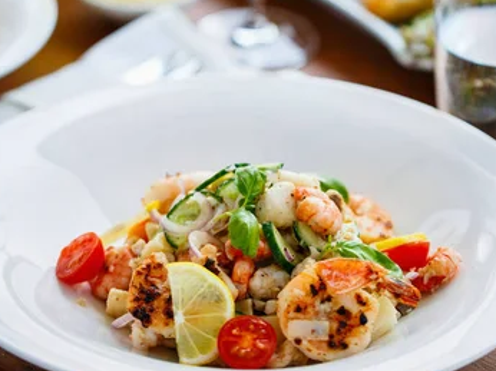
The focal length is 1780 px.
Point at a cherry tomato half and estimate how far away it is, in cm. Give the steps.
Position in the image: (247, 343)
Opposite edges: (218, 344), (275, 340)
Apparent size = √((275 - 218)² + (344 - 340)²) = 57 px
Real size ≈ 2.3 cm
Distance = focal length × real size / apparent size = 1780 × 2.3 / 57 = 71.8 cm
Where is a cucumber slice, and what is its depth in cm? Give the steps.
Position in the image: (220, 175)
Opposite edges: (195, 189), (247, 162)
Apparent size = √((247 - 195)² + (189 - 162)²) = 59 px
Real size ≈ 2.6 cm
Distance = focal length × real size / apparent size = 1780 × 2.6 / 59 = 78.4 cm
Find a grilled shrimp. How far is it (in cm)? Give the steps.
Position in the image: (337, 307)
Opposite edges: (281, 330), (403, 281)
Apparent size = √((403 - 281)² + (330 - 281)²) = 131 px
Real size ≈ 5.3 cm
Distance = focal length × real size / apparent size = 1780 × 5.3 / 131 = 72.0 cm
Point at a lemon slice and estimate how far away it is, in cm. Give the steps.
Position in the image: (198, 311)
Opposite edges: (195, 264), (202, 364)
Apparent size = √((202 - 195)² + (364 - 264)²) = 100 px
Real size ≈ 4.1 cm
Distance = focal length × real size / apparent size = 1780 × 4.1 / 100 = 73.0 cm
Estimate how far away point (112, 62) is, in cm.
103.0
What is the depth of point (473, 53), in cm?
91.2
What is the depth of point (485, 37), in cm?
92.4
